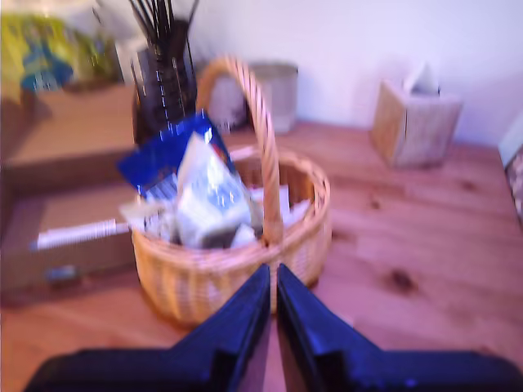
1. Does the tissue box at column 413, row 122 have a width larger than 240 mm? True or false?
false
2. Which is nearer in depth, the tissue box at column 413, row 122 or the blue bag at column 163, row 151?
the blue bag
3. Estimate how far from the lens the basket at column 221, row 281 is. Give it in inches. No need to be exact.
13 in
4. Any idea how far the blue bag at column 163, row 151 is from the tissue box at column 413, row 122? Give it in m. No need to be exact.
0.42 m
